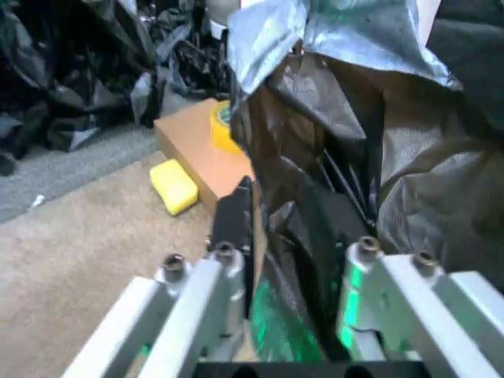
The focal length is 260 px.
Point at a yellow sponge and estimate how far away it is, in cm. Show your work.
Position in the image: (177, 190)
Edge pixels: (161, 164), (187, 207)
Apparent size = √((187 - 161)² + (207 - 164)²) = 50 px
Real size ≈ 10.9 cm
Distance = focal length · real size / apparent size = 260 · 10.9 / 50 = 56.7 cm
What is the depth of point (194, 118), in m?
0.684
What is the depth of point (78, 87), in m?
0.628
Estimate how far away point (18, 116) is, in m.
0.593
